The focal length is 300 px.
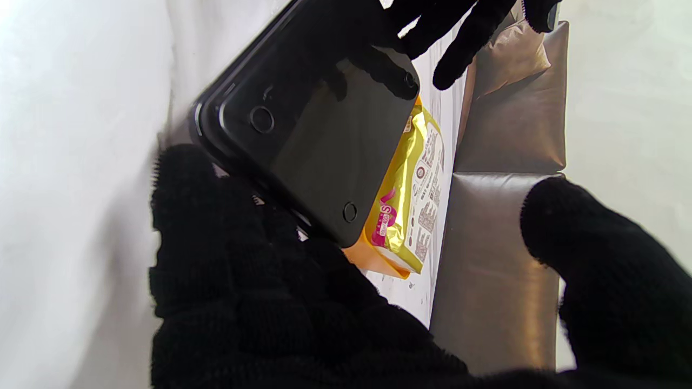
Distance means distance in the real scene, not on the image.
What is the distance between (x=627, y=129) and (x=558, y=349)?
37.7cm

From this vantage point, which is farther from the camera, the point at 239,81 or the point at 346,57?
the point at 346,57

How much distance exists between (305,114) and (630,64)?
71.0 centimetres

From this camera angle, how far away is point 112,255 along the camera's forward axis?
0.456 ft

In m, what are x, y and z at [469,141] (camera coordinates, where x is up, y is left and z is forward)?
(0.118, -0.272, 0.643)

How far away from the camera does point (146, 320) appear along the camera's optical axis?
0.496 feet

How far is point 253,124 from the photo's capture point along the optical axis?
4.22 inches

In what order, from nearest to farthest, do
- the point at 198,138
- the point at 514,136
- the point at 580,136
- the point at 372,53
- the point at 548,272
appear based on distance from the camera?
the point at 198,138, the point at 372,53, the point at 548,272, the point at 580,136, the point at 514,136

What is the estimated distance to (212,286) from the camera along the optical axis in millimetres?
64

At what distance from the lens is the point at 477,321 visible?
0.47 metres

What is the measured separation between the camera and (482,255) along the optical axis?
514 millimetres

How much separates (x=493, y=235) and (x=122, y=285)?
0.53m

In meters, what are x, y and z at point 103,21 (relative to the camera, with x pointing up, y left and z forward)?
(0.081, 0.112, 0.135)

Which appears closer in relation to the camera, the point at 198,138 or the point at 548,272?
the point at 198,138

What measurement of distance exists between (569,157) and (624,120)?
10.2 cm

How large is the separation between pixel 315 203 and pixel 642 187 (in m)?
0.56

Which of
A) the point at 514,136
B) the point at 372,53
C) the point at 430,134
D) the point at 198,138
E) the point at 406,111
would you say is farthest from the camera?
the point at 514,136

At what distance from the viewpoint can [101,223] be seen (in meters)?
0.14

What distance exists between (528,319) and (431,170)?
33.9 cm

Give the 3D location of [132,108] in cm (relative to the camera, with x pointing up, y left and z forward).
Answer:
(4.3, 10.5, 14.6)

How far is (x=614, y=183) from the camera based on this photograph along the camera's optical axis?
46.2 centimetres

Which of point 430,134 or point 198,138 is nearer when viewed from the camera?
point 198,138

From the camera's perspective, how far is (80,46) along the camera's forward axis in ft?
0.42
